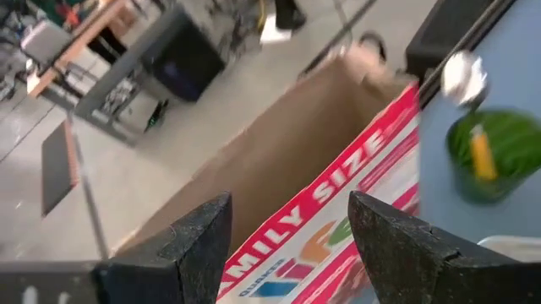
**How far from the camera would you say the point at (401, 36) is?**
Approx. 156 centimetres.

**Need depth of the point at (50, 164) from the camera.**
Approx. 308 centimetres.

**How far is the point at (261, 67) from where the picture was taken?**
Approx. 206 centimetres.

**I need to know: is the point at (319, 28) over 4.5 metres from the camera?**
No.

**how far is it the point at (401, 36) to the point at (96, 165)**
Approx. 274 centimetres.

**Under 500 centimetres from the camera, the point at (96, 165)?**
Yes.

